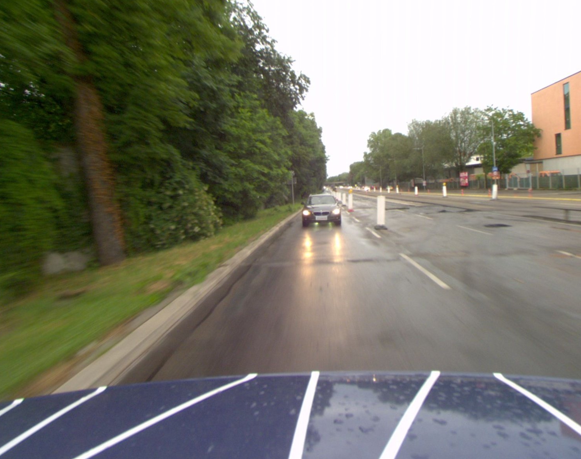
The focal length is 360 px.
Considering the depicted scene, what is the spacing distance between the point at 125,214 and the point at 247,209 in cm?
1143

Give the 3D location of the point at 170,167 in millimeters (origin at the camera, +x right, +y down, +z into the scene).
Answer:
(-4692, -2509, 14336)

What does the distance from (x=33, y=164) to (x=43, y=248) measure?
2029mm

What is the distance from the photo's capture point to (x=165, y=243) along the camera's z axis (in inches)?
540

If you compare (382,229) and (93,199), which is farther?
(382,229)

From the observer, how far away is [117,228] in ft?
40.3

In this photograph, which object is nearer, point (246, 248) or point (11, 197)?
point (11, 197)

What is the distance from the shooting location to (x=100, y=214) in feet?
37.1

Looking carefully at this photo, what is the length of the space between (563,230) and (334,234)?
734 cm

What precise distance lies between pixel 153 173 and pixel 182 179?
1901 millimetres

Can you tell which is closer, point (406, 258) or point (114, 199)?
point (406, 258)

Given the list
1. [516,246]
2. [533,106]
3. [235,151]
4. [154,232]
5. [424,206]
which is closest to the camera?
[516,246]

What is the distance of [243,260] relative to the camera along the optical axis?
8.57 m

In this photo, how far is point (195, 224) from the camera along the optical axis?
1415 centimetres

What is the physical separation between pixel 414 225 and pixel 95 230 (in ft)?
37.2

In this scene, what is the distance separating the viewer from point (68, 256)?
37.7 ft

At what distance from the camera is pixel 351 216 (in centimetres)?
2048

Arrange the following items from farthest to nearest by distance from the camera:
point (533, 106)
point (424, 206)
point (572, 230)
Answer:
point (533, 106)
point (424, 206)
point (572, 230)

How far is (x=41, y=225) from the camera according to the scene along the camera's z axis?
8.84 meters

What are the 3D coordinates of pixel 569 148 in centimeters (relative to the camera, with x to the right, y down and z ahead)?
(3633, -1039, 4272)

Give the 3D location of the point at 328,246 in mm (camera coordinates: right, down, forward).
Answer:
(1124, 455, 10215)

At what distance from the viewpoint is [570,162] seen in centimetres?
4318

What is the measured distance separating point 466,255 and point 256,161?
1539 centimetres
